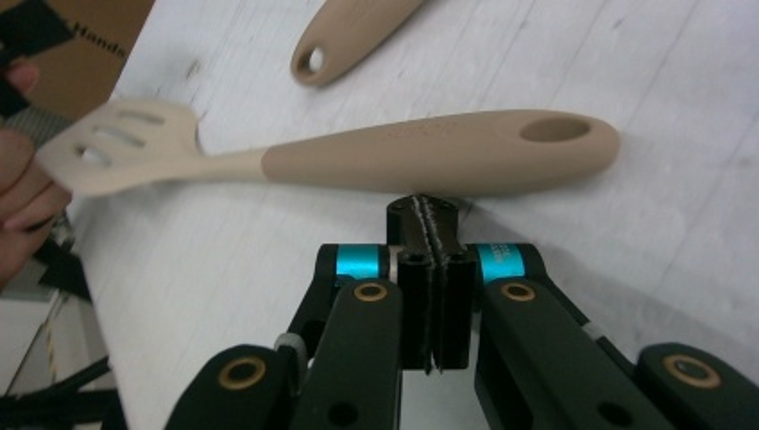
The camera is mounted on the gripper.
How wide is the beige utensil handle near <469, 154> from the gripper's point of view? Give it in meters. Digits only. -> 0.020
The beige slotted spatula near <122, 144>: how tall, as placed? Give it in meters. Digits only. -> 0.047
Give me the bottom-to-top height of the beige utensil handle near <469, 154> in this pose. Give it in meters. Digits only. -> 0.015
